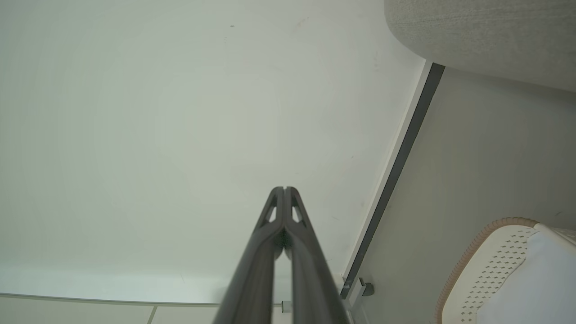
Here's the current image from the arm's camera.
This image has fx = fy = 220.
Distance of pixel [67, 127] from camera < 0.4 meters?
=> no
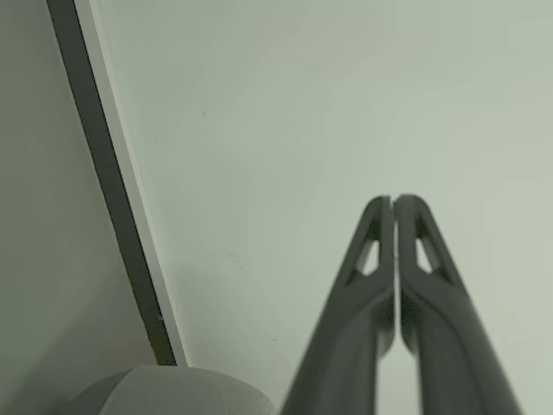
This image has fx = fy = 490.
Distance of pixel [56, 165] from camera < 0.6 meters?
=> no
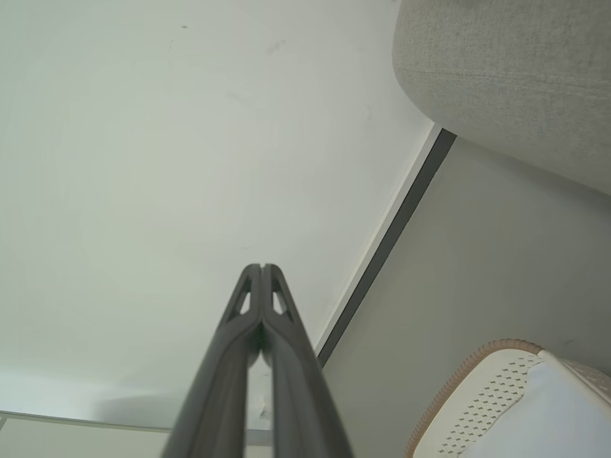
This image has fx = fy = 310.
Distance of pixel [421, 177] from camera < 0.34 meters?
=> no
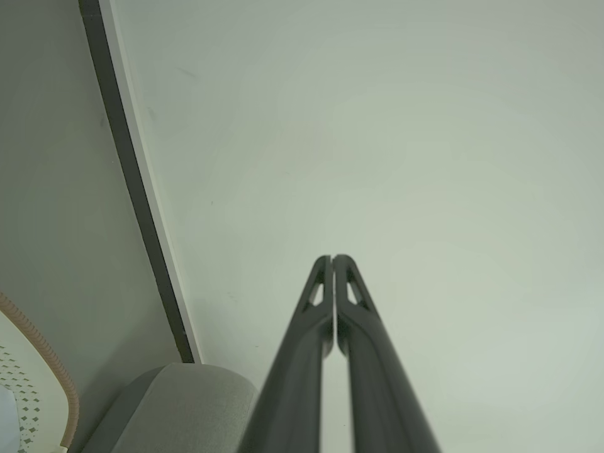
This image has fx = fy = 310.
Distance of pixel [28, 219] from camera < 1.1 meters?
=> yes
